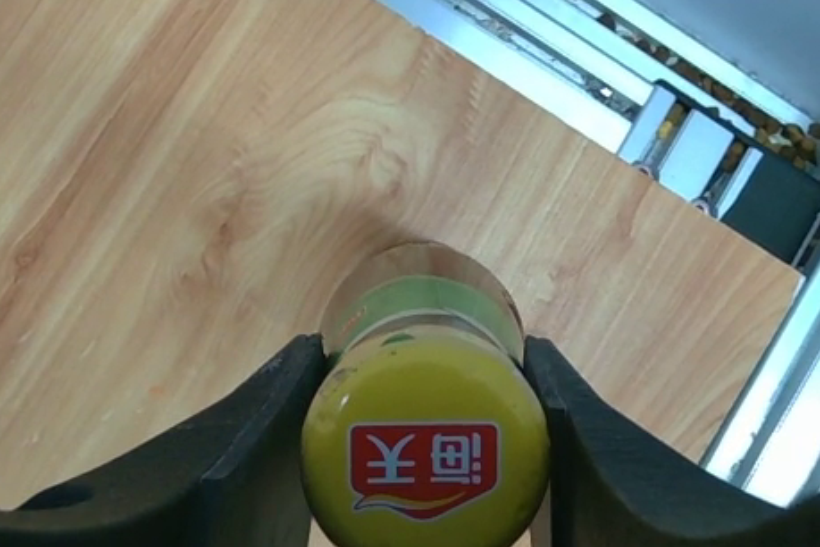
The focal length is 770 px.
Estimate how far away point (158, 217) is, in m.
0.278
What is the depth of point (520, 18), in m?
0.312
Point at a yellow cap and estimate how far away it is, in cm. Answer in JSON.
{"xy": [422, 440], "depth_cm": 9.7}
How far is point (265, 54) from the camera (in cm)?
28.0
